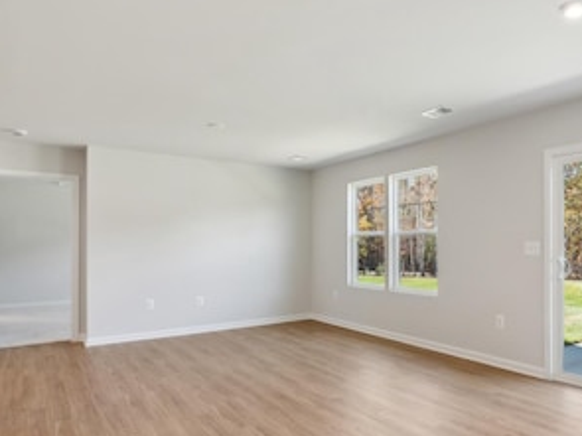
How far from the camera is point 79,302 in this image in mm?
6425

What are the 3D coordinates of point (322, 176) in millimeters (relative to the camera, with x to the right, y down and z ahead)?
(596, -614, 7166)

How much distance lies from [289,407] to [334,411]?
14.1 inches

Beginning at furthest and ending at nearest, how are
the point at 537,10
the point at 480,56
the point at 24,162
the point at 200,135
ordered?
the point at 24,162 → the point at 200,135 → the point at 480,56 → the point at 537,10

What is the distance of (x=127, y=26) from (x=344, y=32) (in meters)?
1.16

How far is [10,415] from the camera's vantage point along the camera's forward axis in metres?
3.77

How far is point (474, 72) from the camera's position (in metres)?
3.00

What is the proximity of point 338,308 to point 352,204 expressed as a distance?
1540 millimetres

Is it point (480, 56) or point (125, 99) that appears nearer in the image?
point (480, 56)

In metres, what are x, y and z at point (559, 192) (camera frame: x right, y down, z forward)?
(2.33, -0.23, 3.53)

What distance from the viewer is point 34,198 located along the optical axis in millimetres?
10159

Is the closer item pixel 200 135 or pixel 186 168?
pixel 200 135

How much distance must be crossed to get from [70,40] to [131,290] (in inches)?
150

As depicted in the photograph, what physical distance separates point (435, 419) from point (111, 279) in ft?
14.8

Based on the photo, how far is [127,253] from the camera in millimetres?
6345

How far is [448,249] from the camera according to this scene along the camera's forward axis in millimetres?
4685

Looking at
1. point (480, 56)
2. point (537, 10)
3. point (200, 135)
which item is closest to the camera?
point (537, 10)

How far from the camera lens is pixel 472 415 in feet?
9.53

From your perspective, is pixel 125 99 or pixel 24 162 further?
pixel 24 162

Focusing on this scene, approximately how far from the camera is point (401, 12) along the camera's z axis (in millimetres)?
2332

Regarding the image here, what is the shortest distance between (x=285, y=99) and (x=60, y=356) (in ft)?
12.5

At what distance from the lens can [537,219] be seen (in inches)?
144

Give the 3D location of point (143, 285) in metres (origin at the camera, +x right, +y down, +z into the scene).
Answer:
(-1.70, 0.87, 6.39)
